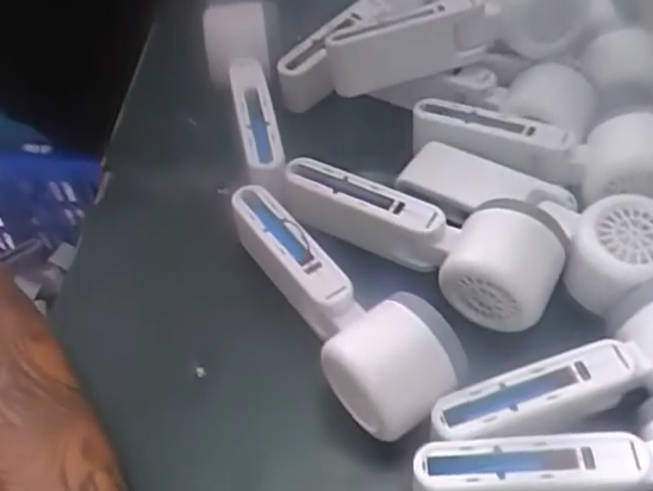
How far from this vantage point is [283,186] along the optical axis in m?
0.40

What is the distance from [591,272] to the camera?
1.180 ft

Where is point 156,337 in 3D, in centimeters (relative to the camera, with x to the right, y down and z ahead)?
(-14.3, 7.8, 56.9)

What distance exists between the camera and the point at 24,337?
31.6 cm

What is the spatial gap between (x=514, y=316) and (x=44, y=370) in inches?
9.25

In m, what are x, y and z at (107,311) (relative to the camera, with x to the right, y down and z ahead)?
(-0.188, 0.057, 0.577)

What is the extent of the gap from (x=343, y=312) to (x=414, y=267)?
68 millimetres

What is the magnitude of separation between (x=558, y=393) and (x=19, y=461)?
23.7 cm

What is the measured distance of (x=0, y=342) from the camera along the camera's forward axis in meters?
0.31

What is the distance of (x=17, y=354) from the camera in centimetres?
30.4

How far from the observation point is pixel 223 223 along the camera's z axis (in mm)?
456

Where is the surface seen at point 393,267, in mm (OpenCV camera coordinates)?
(40, 13, 402)

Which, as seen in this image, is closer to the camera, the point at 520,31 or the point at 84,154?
the point at 520,31

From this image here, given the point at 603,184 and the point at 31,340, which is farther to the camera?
the point at 603,184

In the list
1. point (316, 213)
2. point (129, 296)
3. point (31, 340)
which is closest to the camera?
point (31, 340)

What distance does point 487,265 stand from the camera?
1.146 ft

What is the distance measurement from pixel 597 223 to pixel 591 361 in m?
0.08

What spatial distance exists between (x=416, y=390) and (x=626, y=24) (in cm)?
29.8

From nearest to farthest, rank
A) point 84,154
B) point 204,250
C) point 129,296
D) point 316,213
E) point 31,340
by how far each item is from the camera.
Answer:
1. point 31,340
2. point 316,213
3. point 204,250
4. point 129,296
5. point 84,154

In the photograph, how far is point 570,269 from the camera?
1.226ft

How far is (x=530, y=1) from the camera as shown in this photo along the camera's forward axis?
0.41 meters

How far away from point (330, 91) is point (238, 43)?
0.225 feet

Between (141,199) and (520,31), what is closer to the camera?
(520,31)
